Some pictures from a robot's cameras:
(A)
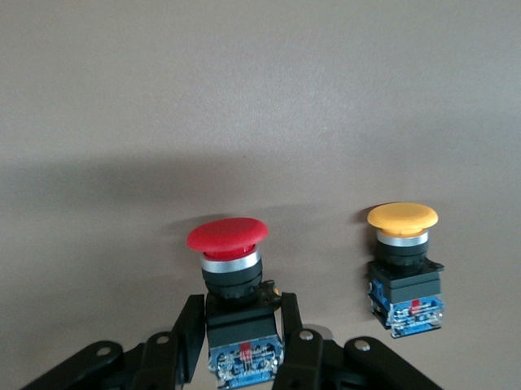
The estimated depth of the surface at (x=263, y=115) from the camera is 18.3 cm.
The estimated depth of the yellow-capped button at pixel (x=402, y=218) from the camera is 17.5 cm.
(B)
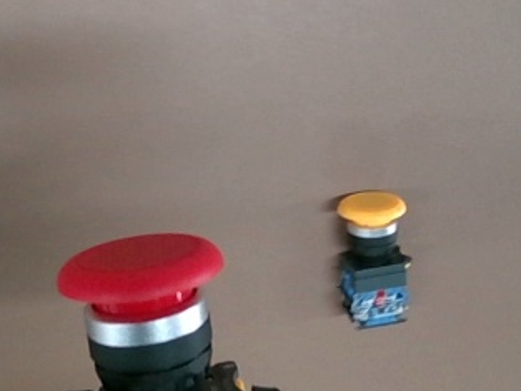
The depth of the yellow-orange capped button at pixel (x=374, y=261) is 38.8 cm.
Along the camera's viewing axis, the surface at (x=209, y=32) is 35.6 cm out.
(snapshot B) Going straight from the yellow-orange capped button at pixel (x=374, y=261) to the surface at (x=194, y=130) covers 13.1 cm.
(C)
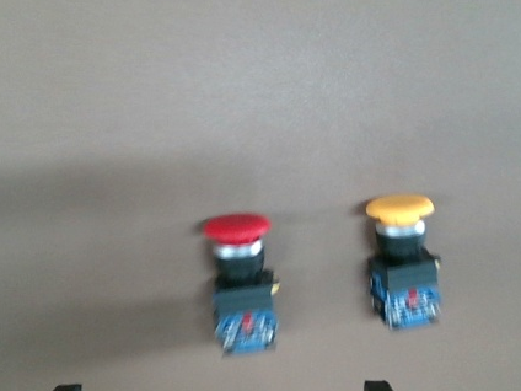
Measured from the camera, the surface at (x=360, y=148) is 29.3 cm away.
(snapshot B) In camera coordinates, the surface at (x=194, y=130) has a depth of 36.9 cm.
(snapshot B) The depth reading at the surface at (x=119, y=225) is 37.6 cm.
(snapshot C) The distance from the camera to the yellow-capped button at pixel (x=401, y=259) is 28.0 cm.
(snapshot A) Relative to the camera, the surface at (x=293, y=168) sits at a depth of 18.9 cm.
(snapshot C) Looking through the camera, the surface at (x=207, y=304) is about 29.2 cm away.
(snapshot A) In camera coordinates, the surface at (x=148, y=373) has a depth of 9.0 cm.
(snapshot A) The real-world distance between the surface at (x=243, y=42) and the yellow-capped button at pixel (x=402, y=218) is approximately 13.2 cm.
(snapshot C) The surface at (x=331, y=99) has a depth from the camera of 28.7 cm.
